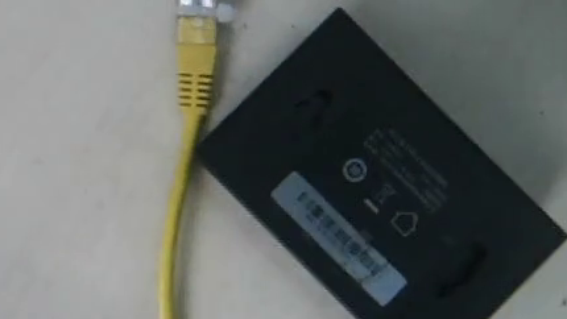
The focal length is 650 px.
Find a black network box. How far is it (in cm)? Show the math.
Pixel: (336, 153)
Edges: (265, 80), (495, 310)
Size in the image = sqrt((495 - 265)^2 + (310 - 80)^2) = 325 px
Actual size: about 8.2 cm
Depth = focal length * actual size / size in the image = 650 * 8.2 / 325 = 16.4 cm
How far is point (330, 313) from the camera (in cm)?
18.5
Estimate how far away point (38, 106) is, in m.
0.185
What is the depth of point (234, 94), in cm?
18.7
